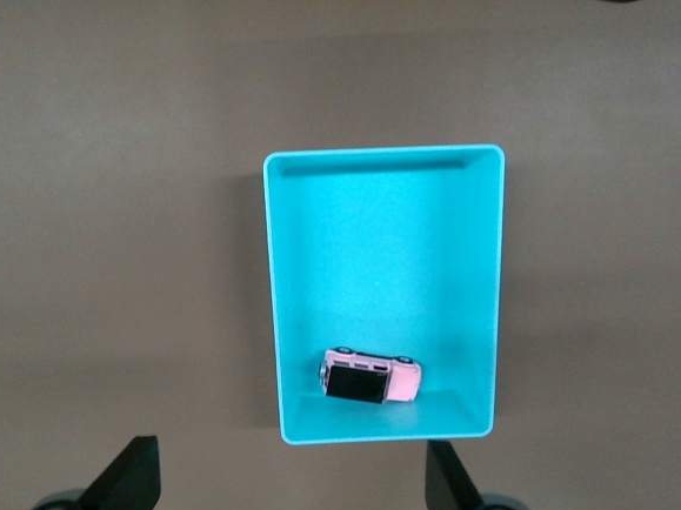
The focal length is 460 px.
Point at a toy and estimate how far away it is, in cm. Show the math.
Position in the image: (351, 375)
Opposite edges: (320, 369), (419, 384)
Apparent span = sqrt((419 - 320)^2 + (384 - 369)^2) = 100 px
Actual span: about 12.0 cm
Depth = focal length * actual span / apparent span = 460 * 12.0 / 100 = 55.2 cm
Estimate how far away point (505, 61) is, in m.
0.483
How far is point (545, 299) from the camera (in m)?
0.541
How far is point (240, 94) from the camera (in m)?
0.489
